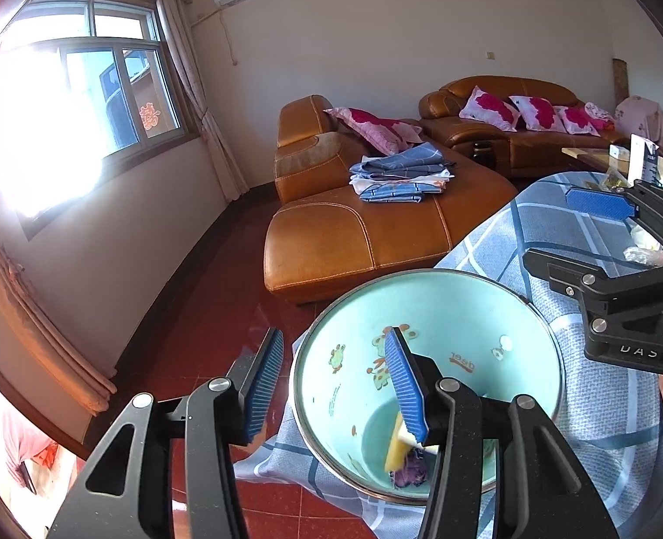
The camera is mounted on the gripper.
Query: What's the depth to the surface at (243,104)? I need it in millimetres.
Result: 2126
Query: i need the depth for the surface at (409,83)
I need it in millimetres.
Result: 2001
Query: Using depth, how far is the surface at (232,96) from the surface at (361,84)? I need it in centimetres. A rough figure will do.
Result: 123
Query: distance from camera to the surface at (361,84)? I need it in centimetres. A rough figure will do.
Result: 204
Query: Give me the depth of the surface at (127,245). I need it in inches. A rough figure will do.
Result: 47
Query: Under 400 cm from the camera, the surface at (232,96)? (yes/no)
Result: yes
